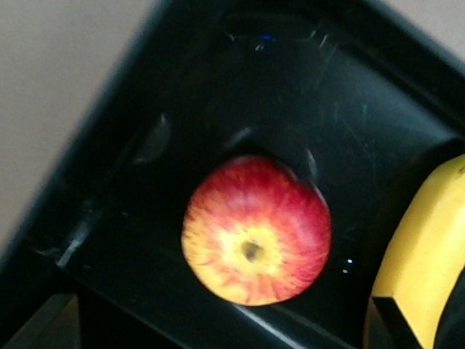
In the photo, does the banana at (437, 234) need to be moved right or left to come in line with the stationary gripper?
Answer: left
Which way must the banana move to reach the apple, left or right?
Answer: left
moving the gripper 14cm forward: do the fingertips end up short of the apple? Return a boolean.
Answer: false
